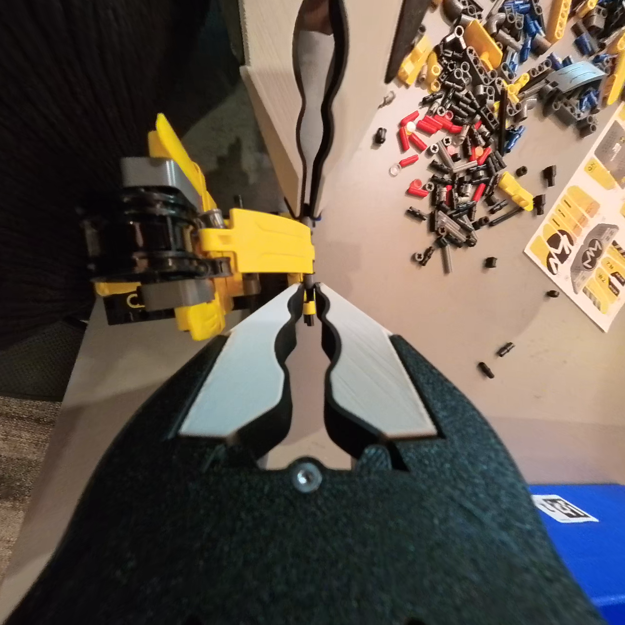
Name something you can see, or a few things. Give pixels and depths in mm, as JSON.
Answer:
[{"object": "model", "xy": [270, 243], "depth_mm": 108}, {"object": "sticker sheet", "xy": [581, 253], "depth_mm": 246}]

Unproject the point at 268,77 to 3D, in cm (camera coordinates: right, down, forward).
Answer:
(-1.8, -9.3, 10.4)

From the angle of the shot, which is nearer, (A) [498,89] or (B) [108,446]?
(B) [108,446]

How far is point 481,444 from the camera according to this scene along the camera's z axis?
62mm

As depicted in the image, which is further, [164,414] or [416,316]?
[416,316]

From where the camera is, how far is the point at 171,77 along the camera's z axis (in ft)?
0.506

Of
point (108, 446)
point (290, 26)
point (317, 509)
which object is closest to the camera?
point (317, 509)

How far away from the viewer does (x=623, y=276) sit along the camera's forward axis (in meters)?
0.259

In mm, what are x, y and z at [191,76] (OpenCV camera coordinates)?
(-79, -153, 171)

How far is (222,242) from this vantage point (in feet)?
0.314

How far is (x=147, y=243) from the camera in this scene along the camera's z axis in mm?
71

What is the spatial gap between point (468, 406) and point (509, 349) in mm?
206

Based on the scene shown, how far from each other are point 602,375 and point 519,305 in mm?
126

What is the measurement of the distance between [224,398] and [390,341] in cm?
5.8

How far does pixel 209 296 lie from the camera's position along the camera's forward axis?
3.65 inches

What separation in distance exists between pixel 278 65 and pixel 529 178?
24.1 centimetres

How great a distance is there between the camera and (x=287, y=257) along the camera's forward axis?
0.116 m

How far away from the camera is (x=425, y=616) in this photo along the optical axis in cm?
3.7
